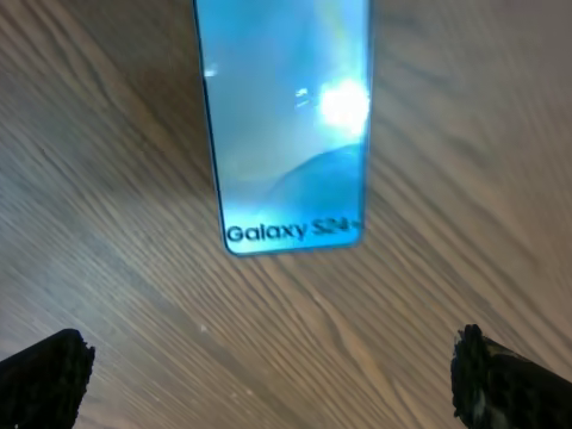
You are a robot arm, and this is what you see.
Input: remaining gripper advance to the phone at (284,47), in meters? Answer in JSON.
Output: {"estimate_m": 0.111}
